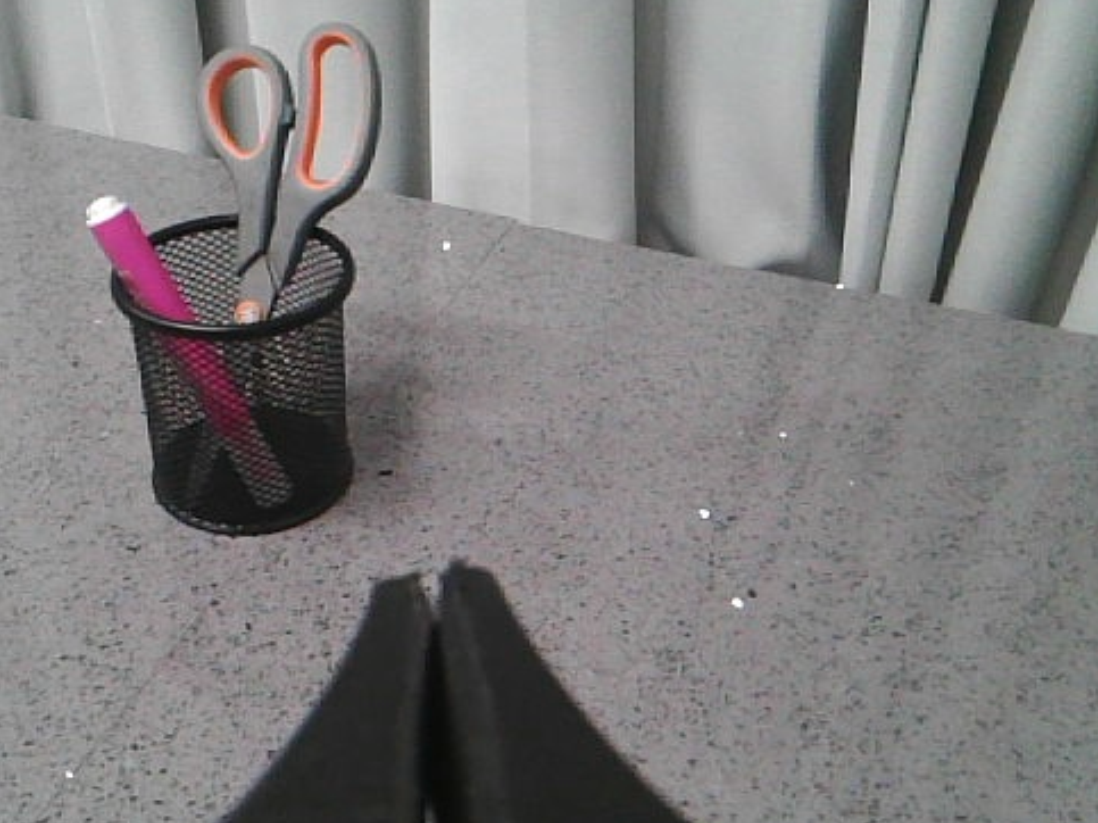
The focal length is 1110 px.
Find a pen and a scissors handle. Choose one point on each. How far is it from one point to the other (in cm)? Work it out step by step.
Pen: at (117, 226), depth ≈ 39.1 cm
Scissors handle: at (253, 164), depth ≈ 42.8 cm
Gap in the image plane ≈ 5.0 cm
Depth gap = 42.8 − 39.1 = 3.7 cm
Straight-line distance = √(gap in the image plane² + depth gap²) = √(5.0² + 3.7²) = 6.2 cm
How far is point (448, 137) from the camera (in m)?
0.665
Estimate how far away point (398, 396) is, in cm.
51.3
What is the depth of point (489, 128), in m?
0.647
